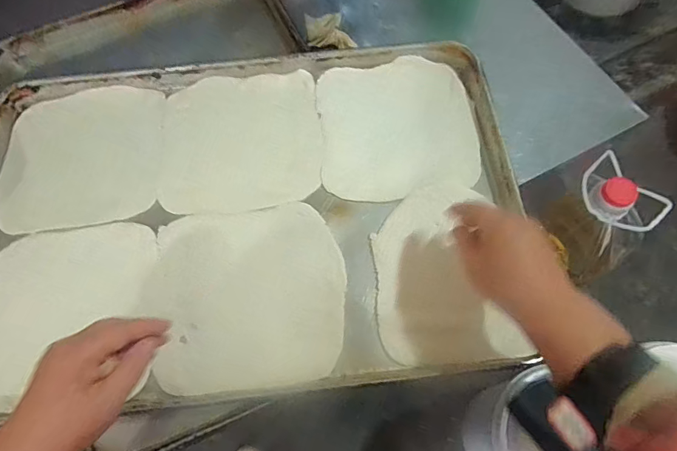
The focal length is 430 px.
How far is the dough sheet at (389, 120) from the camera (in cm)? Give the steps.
Opposite edges: (323, 129), (476, 129)
True span ≈ 18.9 cm
Span in pixels = 476 - 323 = 153 px
Depth = focal length * true span / span in pixels = 430 * 18.9 / 153 = 53.1 cm
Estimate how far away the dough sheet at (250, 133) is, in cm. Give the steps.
Opposite edges: (162, 143), (323, 143)
True span ≈ 19.7 cm
Span in pixels = 323 - 162 = 161 px
Depth = focal length * true span / span in pixels = 430 * 19.7 / 161 = 52.6 cm
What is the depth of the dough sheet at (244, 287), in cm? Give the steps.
Opposite edges: (141, 297), (346, 295)
True span ≈ 22.0 cm
Span in pixels = sqrt((346 - 141)^2 + (297 - 295)^2) = 205 px
Depth = focal length * true span / span in pixels = 430 * 22.0 / 205 = 46.1 cm
